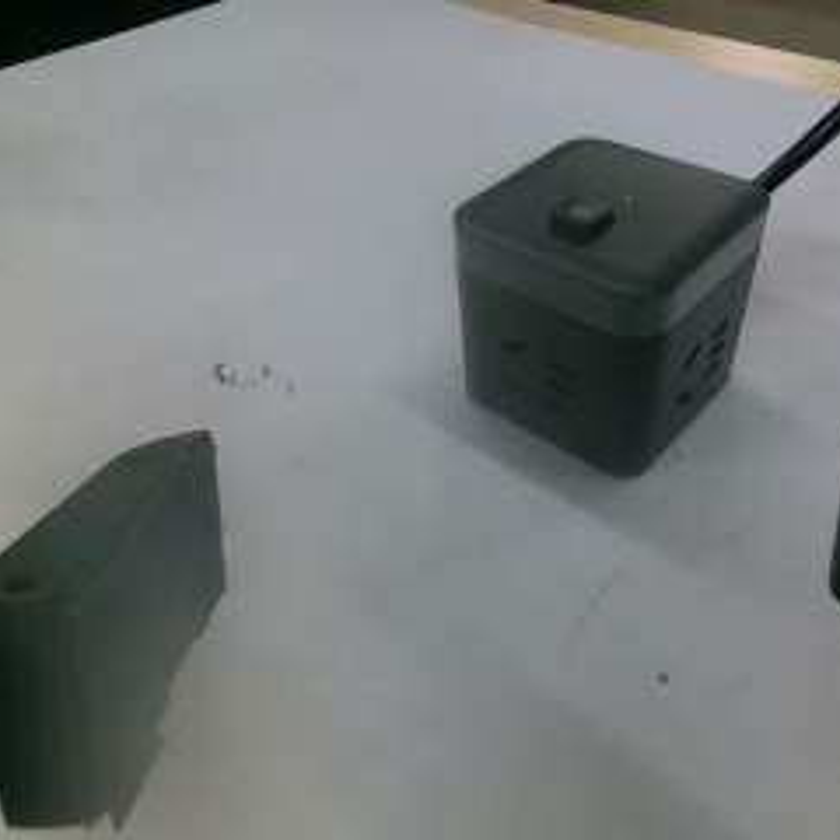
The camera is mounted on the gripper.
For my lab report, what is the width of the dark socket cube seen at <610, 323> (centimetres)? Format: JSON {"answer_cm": 7.4}
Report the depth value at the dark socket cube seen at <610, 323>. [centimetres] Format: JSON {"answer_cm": 16.3}
